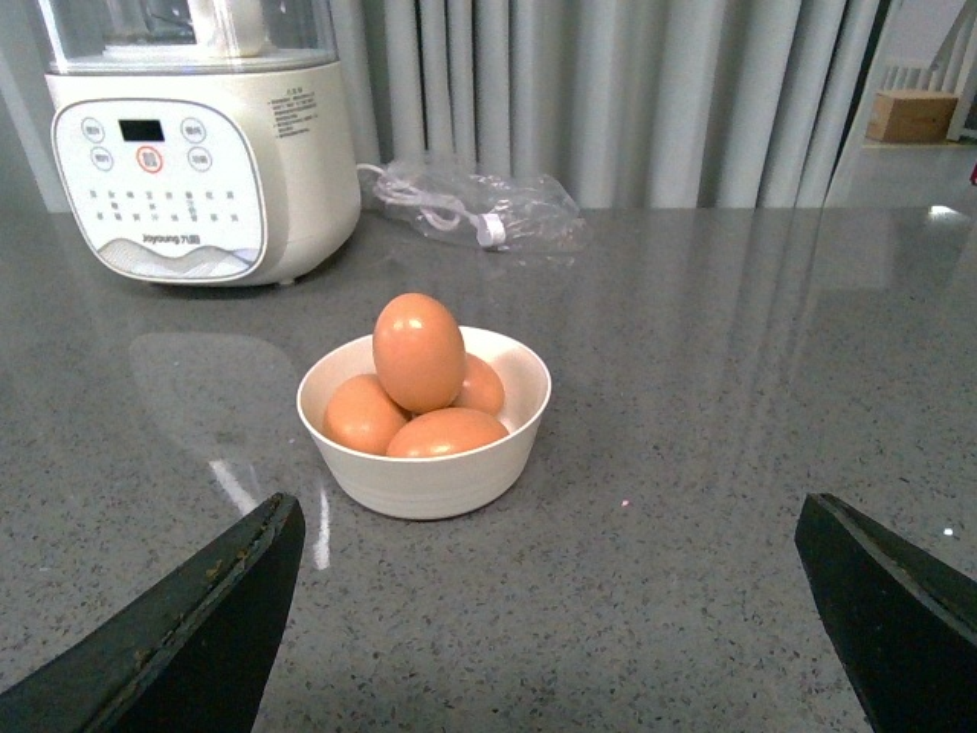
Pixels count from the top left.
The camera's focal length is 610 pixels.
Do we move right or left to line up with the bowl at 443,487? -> left
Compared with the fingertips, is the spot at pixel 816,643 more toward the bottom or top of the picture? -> bottom
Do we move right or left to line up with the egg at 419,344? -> left
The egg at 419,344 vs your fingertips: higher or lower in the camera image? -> higher
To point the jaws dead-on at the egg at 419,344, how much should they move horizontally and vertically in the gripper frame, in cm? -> left by 3.9 centimetres, down by 5.1 centimetres
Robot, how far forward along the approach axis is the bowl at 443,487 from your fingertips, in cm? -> 11.7 centimetres
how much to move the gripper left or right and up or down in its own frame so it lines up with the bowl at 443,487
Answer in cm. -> left by 2.7 centimetres, down by 9.6 centimetres
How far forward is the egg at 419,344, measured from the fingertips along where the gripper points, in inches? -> 6.2 inches
